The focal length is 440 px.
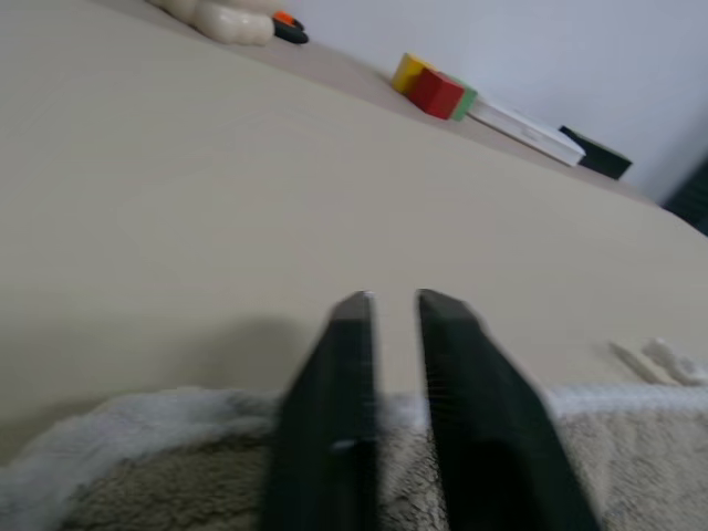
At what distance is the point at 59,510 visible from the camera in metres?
0.064

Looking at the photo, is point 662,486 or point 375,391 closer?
point 375,391

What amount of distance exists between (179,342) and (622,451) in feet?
0.417

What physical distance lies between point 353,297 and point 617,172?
0.847 meters

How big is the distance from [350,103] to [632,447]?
0.312 m

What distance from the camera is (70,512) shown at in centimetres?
6.5

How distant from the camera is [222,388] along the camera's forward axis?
0.093m

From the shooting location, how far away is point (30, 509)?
63 millimetres

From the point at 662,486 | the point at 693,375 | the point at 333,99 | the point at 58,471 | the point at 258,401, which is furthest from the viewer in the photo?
the point at 333,99

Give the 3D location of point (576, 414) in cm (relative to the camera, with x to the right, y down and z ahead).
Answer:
(6.7, 4.4, 13.0)

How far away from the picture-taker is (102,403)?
79 millimetres

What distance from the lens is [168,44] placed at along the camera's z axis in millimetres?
270

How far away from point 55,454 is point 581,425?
0.130 m

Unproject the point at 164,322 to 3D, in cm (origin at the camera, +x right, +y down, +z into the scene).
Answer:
(-4.4, 1.2, 10.1)

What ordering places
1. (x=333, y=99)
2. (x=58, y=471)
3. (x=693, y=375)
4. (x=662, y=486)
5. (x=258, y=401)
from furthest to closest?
1. (x=333, y=99)
2. (x=693, y=375)
3. (x=662, y=486)
4. (x=258, y=401)
5. (x=58, y=471)

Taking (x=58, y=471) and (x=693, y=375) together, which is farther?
(x=693, y=375)

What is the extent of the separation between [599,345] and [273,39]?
0.416 metres

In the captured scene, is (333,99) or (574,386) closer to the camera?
(574,386)

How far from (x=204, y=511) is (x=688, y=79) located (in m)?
1.144

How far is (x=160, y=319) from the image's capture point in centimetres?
10.1

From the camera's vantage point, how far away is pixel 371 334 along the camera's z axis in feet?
0.269

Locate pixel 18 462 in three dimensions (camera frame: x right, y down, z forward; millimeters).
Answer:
(-52, 30, 67)

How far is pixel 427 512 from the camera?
0.276 ft
